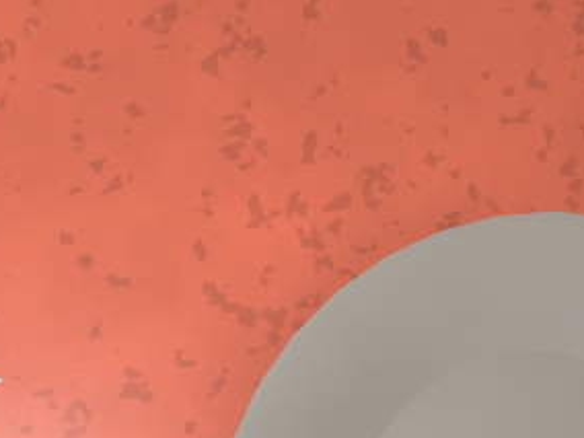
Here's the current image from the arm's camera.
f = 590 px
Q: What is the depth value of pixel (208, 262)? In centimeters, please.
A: around 19.7 cm
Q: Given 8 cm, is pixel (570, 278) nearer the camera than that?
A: no
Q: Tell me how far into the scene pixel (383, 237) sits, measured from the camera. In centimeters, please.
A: around 19.9 cm
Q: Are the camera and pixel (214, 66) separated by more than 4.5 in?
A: yes
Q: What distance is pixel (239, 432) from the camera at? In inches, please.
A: around 6.6 in
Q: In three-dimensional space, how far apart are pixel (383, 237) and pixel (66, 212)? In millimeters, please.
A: around 104 mm
